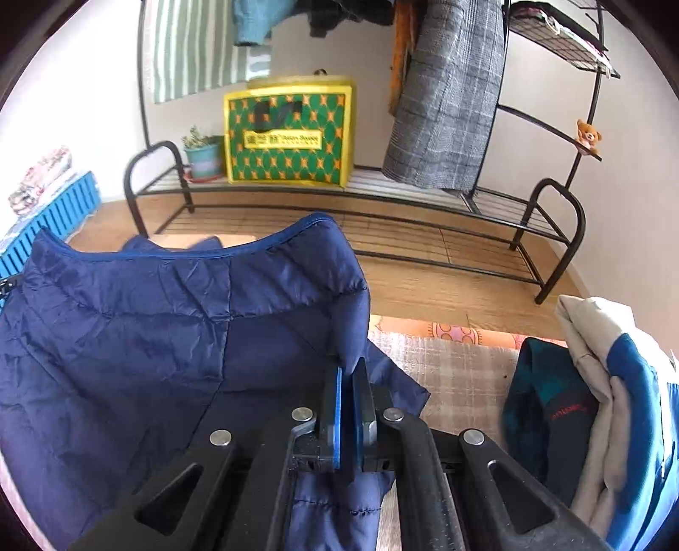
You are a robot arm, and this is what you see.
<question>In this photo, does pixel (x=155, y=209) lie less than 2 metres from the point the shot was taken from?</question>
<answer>yes</answer>
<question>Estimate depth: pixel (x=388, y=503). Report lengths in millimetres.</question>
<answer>131 millimetres</answer>
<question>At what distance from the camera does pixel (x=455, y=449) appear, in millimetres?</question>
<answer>61 millimetres</answer>
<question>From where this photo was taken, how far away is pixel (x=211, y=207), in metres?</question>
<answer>0.980 metres</answer>
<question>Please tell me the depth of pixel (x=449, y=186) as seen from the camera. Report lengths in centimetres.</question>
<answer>51.8 centimetres</answer>
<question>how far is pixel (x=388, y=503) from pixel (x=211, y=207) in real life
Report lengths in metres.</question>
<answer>1.157 metres</answer>
